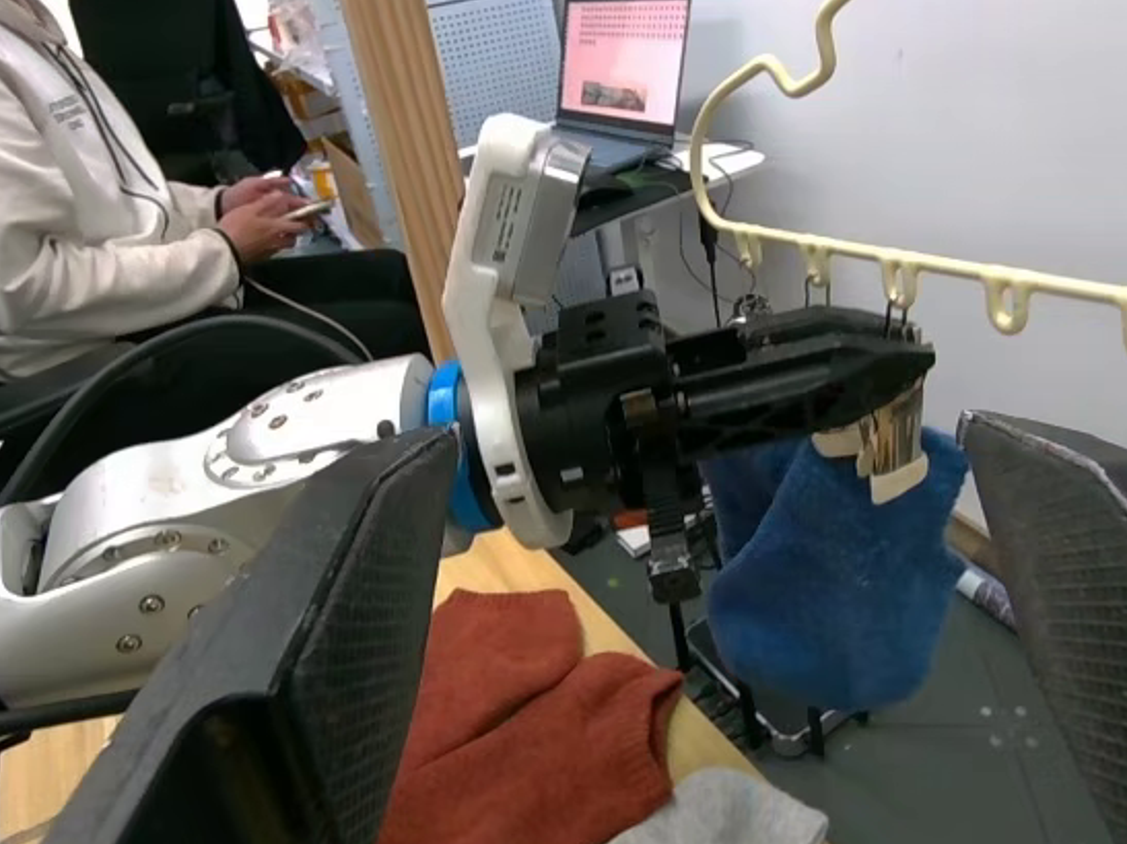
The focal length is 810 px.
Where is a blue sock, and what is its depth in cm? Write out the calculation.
Position in the image: (833, 591)
Edges: (716, 578), (961, 568)
Size in the image = √((961 - 716)² + (578 - 568)²) = 245 px
Actual size ≈ 8.9 cm
Distance = focal length × actual size / size in the image = 810 × 8.9 / 245 = 29.4 cm
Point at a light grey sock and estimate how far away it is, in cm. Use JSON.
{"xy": [722, 812], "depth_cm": 33.7}
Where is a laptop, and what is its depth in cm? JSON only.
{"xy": [627, 40], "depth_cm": 134.0}
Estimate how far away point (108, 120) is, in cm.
98.4
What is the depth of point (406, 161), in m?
0.492
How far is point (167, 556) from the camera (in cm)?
20.4
